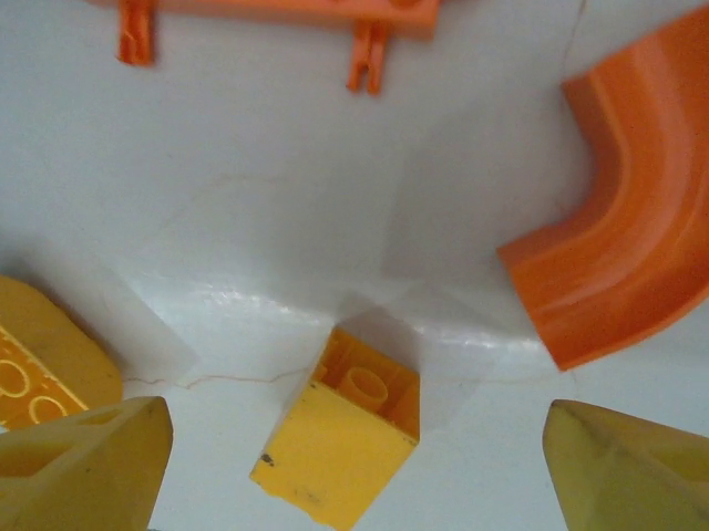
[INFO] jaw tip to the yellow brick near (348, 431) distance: 1.8 centimeters.
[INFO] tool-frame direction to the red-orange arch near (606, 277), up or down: Up.
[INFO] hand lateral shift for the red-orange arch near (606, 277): 6.1 centimeters right.
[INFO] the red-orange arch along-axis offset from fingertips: 2.5 centimeters.
